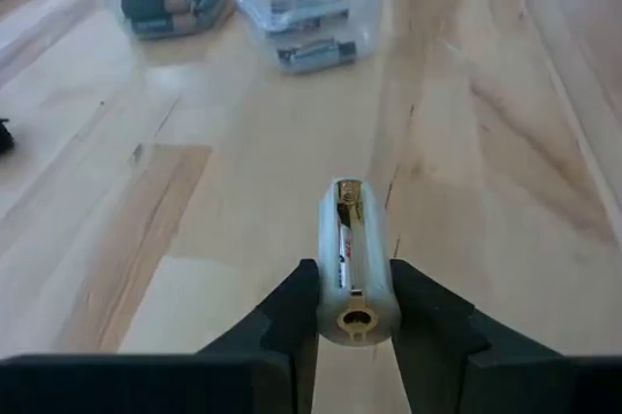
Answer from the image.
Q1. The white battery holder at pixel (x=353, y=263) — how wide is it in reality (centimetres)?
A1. It's about 1.9 centimetres across.

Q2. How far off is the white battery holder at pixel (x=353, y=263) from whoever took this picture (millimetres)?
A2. I'd estimate 96 millimetres.

